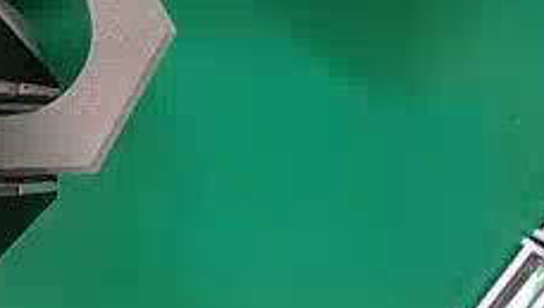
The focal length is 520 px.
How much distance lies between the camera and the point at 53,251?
351mm

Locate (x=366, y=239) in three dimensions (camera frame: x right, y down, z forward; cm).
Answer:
(8.0, 7.3, 44.1)

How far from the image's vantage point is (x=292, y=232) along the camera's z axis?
16.23 inches

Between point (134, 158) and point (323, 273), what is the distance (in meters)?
0.189

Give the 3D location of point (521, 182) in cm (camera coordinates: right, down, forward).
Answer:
(23.2, 2.7, 48.3)

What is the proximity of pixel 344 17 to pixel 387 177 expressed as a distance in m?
0.139

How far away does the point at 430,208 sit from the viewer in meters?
0.455

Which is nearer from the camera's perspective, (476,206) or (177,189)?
(177,189)

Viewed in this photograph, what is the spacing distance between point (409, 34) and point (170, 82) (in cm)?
18.3

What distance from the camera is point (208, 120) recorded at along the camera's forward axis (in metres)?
0.357

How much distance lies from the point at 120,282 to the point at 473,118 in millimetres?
313

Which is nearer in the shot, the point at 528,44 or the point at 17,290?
the point at 17,290

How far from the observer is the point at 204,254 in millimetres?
391

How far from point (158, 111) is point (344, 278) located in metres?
0.220

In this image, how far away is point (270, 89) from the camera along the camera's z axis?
1.196 ft

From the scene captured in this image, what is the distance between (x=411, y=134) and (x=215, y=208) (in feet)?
0.555

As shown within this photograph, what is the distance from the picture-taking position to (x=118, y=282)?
0.375m

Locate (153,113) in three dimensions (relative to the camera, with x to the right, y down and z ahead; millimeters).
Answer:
(-79, -27, 342)

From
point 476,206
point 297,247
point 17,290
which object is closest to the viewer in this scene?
point 17,290

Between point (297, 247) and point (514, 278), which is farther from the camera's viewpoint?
point (514, 278)

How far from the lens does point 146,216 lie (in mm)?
365

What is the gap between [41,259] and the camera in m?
0.350

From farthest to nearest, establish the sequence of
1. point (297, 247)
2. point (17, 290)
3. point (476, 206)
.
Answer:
point (476, 206)
point (297, 247)
point (17, 290)
